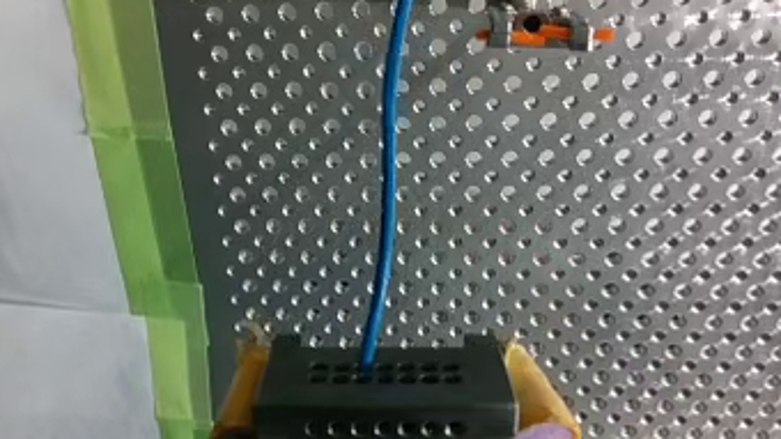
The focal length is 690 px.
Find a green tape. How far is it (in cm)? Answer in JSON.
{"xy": [111, 3], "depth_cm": 37.8}
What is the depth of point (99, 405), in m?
0.499
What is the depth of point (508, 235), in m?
0.403
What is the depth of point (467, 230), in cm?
40.7
